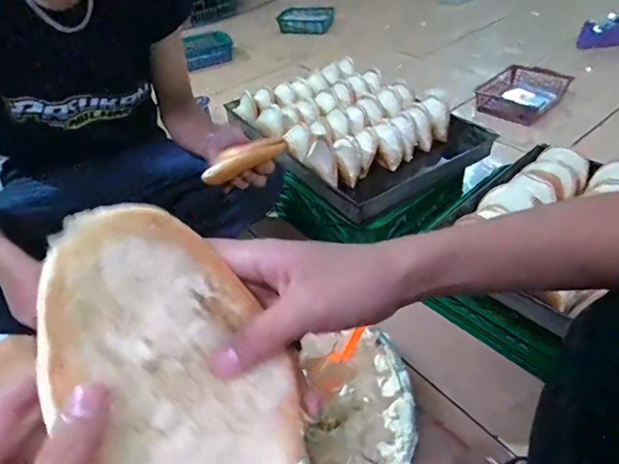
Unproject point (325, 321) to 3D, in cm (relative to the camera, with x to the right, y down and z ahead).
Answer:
(0.9, 4.7, 22.3)

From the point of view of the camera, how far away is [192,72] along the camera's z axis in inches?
85.15

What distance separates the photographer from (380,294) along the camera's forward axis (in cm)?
24.7

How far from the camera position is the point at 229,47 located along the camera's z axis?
2092mm

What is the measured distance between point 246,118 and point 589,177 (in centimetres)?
81.2

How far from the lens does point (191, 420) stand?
0.686 ft

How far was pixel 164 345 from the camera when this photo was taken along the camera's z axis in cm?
22.7

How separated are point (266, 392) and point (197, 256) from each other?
84 mm

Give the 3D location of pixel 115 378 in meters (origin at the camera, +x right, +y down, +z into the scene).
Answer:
(-0.093, 0.070, 0.204)

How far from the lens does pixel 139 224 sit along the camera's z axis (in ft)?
0.740

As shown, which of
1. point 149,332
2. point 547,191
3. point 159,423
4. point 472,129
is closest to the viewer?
point 159,423

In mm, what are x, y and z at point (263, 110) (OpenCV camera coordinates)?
(-120, -321, 1121)

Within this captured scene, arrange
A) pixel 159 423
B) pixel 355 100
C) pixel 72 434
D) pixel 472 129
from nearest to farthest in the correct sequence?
pixel 72 434
pixel 159 423
pixel 472 129
pixel 355 100

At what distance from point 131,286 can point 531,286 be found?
0.261 m

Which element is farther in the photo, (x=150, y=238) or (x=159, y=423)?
(x=150, y=238)

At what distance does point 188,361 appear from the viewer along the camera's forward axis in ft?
0.746

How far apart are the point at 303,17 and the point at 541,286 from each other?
2293mm

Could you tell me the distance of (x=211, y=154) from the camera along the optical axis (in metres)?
0.688

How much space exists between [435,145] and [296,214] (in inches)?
15.45

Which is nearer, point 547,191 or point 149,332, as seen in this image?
point 149,332

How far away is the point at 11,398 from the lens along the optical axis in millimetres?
191

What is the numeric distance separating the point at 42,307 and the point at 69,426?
5.4cm

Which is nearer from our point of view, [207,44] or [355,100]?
[355,100]
